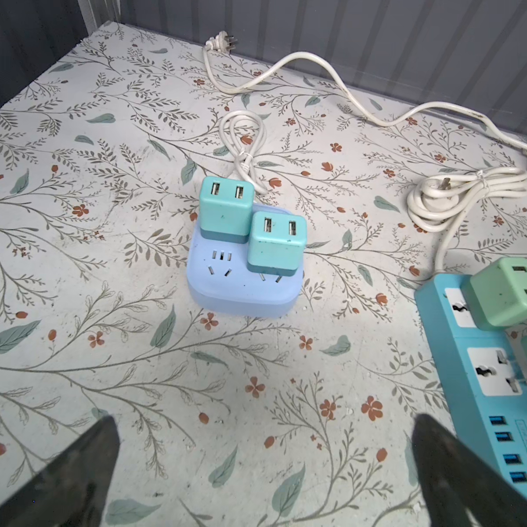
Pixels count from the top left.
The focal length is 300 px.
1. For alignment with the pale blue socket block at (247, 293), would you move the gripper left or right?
left
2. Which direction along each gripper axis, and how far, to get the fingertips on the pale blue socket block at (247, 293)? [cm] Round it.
left 1 centimetre / down 4 centimetres / forward 14 centimetres
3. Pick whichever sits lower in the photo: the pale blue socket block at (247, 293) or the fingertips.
the fingertips
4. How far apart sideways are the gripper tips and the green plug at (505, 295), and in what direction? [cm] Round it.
right 18 centimetres
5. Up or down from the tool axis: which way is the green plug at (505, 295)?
down
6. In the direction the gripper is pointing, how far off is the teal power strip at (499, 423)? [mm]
76 millimetres
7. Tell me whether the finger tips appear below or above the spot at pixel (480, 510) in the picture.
above
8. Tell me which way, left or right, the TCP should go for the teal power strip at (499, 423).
right
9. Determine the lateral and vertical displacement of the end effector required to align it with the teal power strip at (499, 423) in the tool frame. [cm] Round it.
right 17 centimetres / down 10 centimetres
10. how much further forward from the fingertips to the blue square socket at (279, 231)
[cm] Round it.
14 centimetres
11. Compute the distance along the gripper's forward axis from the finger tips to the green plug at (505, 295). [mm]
123 millimetres
